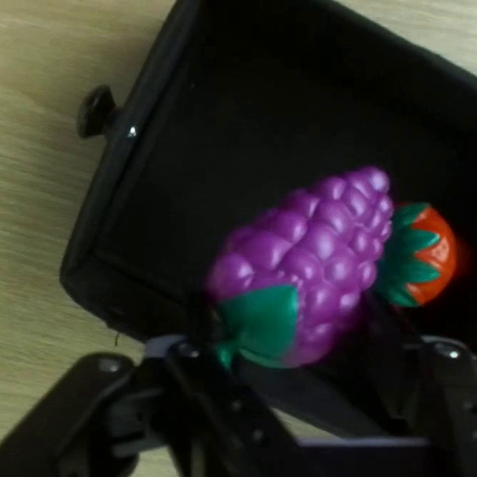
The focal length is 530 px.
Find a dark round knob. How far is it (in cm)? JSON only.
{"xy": [98, 110], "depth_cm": 20.9}
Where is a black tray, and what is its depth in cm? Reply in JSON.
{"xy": [284, 95], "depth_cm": 24.6}
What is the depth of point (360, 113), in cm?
24.6
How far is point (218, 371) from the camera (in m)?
0.115
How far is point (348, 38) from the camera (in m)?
0.196
